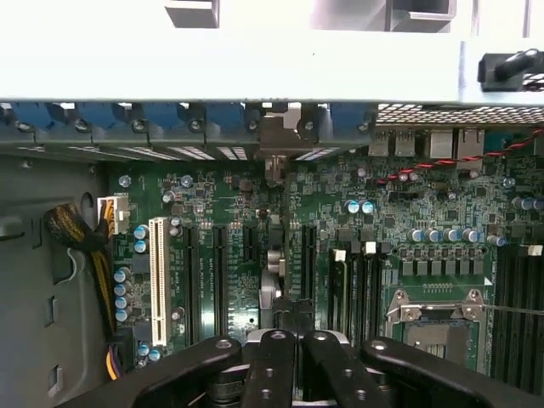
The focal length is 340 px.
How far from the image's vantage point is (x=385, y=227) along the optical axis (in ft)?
0.78

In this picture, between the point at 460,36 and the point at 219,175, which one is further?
the point at 219,175

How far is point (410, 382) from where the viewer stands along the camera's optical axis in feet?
0.30

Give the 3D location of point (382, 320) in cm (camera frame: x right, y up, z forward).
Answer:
(8.0, -8.1, 24.2)

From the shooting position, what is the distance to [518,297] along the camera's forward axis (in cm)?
24.4

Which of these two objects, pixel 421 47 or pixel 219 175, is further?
pixel 219 175

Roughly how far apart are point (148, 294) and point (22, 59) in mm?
185

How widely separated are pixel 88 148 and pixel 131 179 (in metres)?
0.09

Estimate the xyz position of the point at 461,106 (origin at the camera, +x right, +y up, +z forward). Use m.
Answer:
(0.050, 0.026, 0.086)

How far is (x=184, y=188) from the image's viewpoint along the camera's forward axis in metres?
0.23

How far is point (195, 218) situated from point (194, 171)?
0.03 meters

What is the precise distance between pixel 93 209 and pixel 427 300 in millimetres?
241

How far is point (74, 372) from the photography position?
195mm

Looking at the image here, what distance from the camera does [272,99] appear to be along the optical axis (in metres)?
0.08

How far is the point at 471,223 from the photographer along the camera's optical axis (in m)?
0.24

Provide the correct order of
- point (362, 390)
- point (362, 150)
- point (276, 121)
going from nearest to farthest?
point (362, 390) → point (276, 121) → point (362, 150)

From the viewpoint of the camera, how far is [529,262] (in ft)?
0.79

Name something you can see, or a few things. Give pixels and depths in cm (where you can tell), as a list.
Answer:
- gpu (269,281)
- CPU socket (433,320): 24.2 cm
